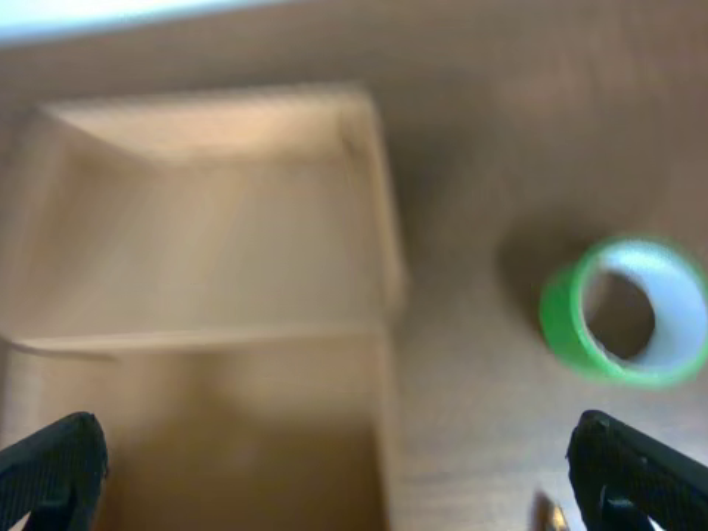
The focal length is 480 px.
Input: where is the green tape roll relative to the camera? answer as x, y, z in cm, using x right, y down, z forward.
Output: (21.9, 0.8, 32.1)
